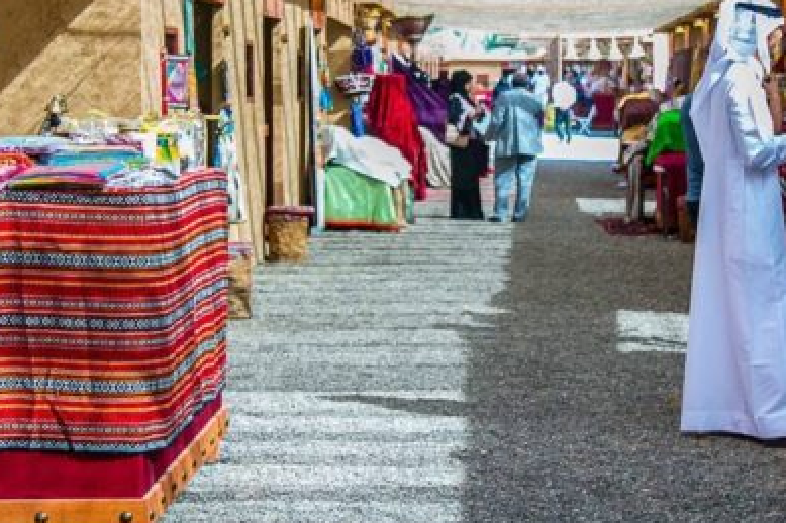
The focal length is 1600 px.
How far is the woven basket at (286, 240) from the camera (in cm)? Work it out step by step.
Edge pixels: (265, 240), (309, 240)
Physical size: about 32.2 cm
Size in pixels = 309 - 265 = 44 px
Distance from the camera = focal length * physical size / size in pixels = 1600 * 32.2 / 44 = 1170.9 cm
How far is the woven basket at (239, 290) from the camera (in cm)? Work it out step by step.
Edge pixels: (240, 255), (240, 319)
Physical size: about 35.0 cm
Size in pixels = 319 - 255 = 64 px
Distance from the camera = focal length * physical size / size in pixels = 1600 * 35.0 / 64 = 875.0 cm
